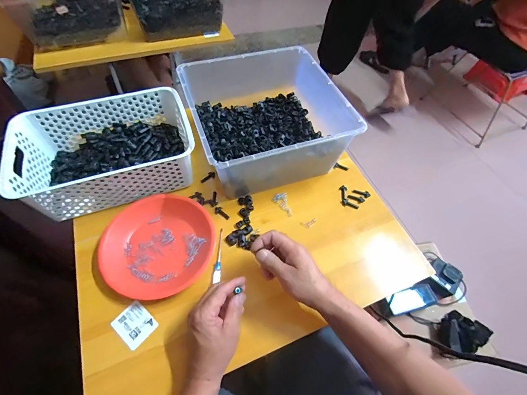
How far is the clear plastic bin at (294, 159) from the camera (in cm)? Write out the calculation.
Edge pixels: (205, 157), (361, 115)
True size ~ 35.4 cm
Apparent size = sqrt((361 - 205)**2 + (157 - 115)**2) = 162 px
Focal length ~ 280 px
Distance from the camera = focal length * true size / apparent size = 280 * 35.4 / 162 = 61.2 cm
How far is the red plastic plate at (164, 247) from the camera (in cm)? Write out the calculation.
Edge pixels: (97, 245), (215, 245)
True size ~ 20.8 cm
Apparent size = 215 - 97 = 118 px
Distance from the camera = focal length * true size / apparent size = 280 * 20.8 / 118 = 49.4 cm
